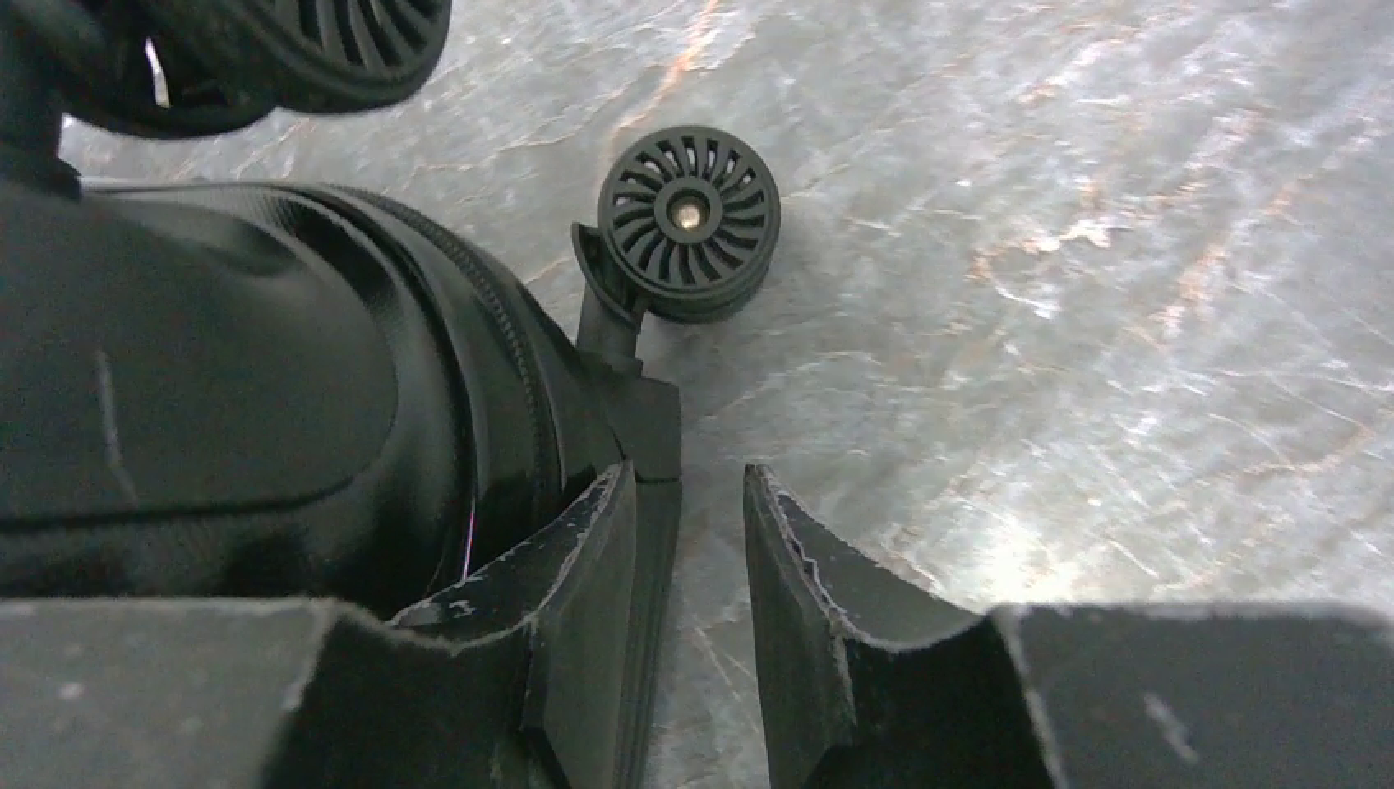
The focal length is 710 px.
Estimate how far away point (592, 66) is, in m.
0.271
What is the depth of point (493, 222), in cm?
27.8
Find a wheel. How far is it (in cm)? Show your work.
Position in the image: (689, 196)
Edges: (623, 275), (765, 166)
Size in pixels = sqrt((765 - 623)^2 + (275 - 166)^2) = 179 px
Physical size ≈ 5.2 cm
Depth = focal length * physical size / size in pixels = 710 * 5.2 / 179 = 20.6 cm
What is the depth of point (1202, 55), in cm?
20.1
